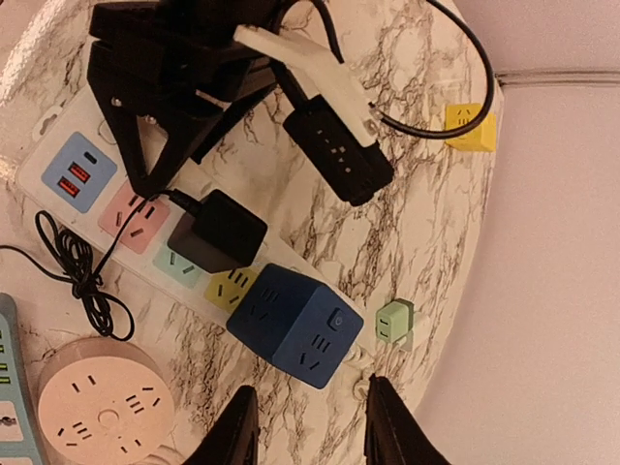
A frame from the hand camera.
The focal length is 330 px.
> Answer right or left: which side of the black plug at (356, 170) is the gripper on in the image?
left
> Direction in the image for moving the black plug at (356, 170) to the blue cube socket at (294, 322)? Answer up or down.
down
> Is the gripper's fingertip position past the black plug at (356, 170) after moving 35 mm forward? Reply YES or NO.
NO
